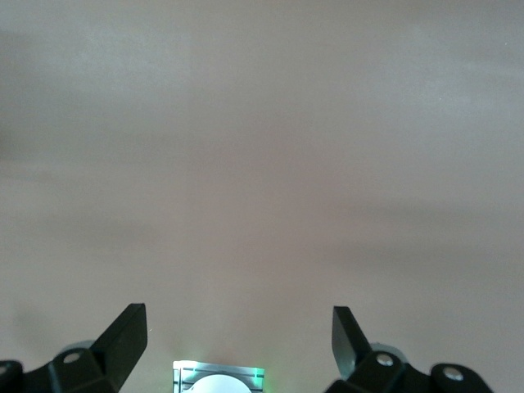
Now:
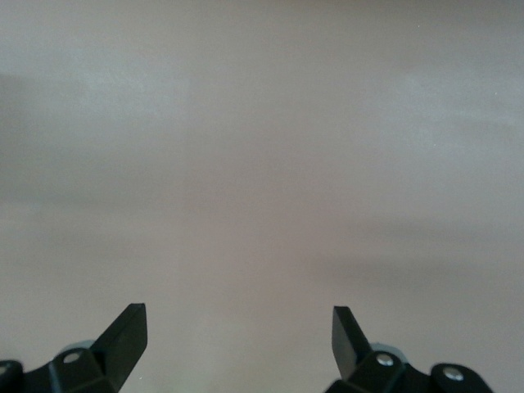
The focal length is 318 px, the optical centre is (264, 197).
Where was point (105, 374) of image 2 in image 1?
on the gripper
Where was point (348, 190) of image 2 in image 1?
[351, 145]
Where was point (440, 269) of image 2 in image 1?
[441, 225]
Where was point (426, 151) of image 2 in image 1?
[431, 104]
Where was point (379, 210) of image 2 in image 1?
[382, 165]
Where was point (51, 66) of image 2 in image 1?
[50, 18]
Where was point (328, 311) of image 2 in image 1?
[330, 266]
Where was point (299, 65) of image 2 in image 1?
[303, 15]
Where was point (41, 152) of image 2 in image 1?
[44, 109]
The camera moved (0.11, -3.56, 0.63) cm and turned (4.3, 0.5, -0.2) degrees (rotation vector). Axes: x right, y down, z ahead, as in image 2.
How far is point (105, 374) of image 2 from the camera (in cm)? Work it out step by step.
In image 1: it moves with the camera, so can't triangulate
Depth: about 11.3 cm
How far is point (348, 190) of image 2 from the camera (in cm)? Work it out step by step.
In image 1: (351, 145)
Lens distortion: small
Corrected for the turn = (351, 145) rotated by (-4.3, -0.5, 0.2) degrees = (347, 170)
Disparity in y = 170 - 190 = -20 px
Pixels from centre = 170 - 197 = -27 px
Depth = (focal length * move down - pixels from centre * move ahead) / disparity = (318 * (-3.56) - (-27) * 0.63) / (-20) = (-1132.08 - (-17.01)) / (-20) = -1115.07 / (-20) = 55.8 cm
